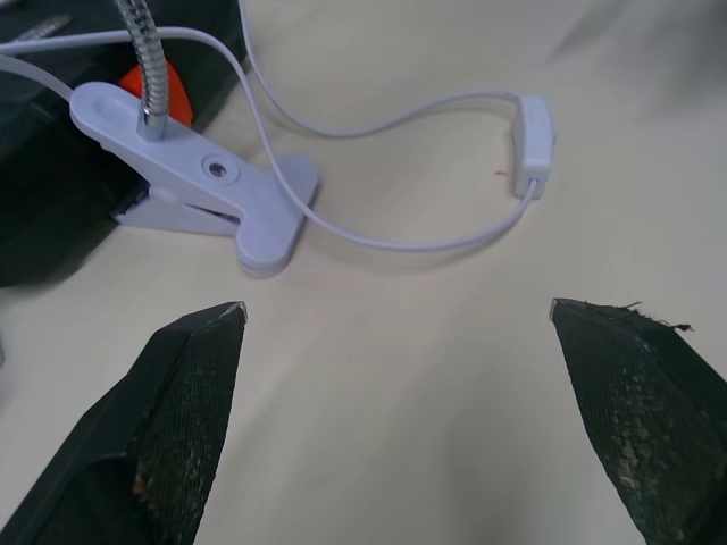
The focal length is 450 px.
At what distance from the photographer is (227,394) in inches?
3.49

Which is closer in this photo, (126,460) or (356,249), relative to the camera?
(126,460)

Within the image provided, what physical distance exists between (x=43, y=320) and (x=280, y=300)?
0.119 metres

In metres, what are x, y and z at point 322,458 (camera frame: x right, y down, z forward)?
(-0.015, 0.065, 0.158)

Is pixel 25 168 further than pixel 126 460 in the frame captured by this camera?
Yes

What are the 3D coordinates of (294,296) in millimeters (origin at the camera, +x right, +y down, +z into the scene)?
(-32, 11, 210)

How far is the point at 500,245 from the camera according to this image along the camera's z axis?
0.709ft

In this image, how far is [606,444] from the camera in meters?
0.080

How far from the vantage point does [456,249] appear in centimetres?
21.8

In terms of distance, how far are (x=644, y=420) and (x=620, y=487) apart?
15 millimetres

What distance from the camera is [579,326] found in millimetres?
90

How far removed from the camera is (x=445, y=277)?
0.207 m

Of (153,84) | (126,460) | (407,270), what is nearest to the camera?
(126,460)

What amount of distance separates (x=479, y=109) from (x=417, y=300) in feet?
0.487

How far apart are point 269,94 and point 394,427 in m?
0.242

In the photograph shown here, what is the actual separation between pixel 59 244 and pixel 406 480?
20.0 cm

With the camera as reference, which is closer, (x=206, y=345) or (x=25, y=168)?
(x=206, y=345)

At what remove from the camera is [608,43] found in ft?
1.015

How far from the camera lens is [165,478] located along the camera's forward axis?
6.2 cm

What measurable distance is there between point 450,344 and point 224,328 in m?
0.114

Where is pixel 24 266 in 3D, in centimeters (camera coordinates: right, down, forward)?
(-16.3, -0.4, 21.2)

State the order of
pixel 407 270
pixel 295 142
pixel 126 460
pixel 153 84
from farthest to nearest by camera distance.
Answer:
pixel 295 142 > pixel 407 270 > pixel 153 84 > pixel 126 460

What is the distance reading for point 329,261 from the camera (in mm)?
221
